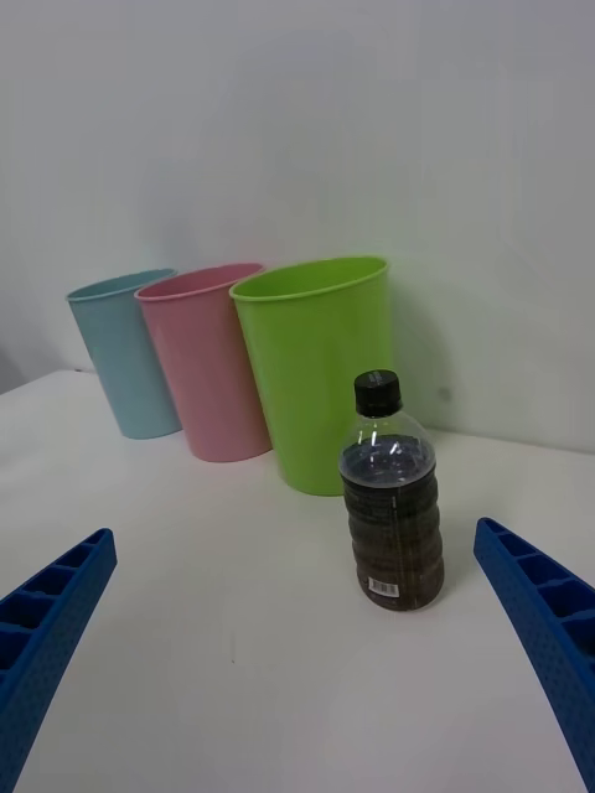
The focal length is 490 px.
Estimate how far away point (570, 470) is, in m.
0.48
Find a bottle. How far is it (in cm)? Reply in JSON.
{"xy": [391, 496], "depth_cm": 32.3}
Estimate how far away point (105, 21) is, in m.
0.62
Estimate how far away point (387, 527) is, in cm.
33.4
